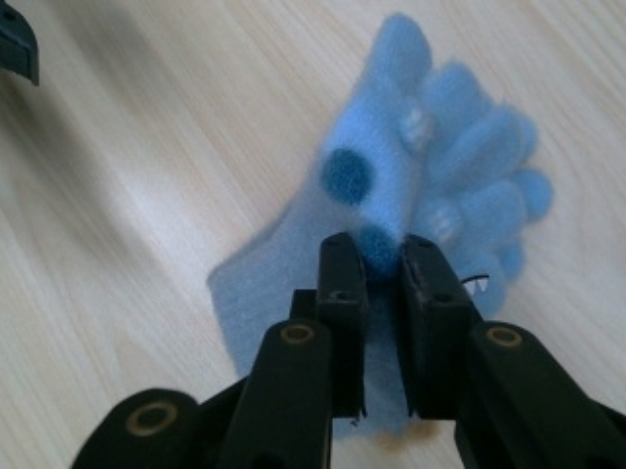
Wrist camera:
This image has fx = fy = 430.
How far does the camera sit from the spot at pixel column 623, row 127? 16.1 cm.
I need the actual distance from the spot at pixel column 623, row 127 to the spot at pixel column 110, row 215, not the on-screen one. 21.0 cm.
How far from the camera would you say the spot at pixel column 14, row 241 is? 18.3 cm.
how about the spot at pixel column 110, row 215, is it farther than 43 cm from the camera Nope.
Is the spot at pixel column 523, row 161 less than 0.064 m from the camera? Nope.
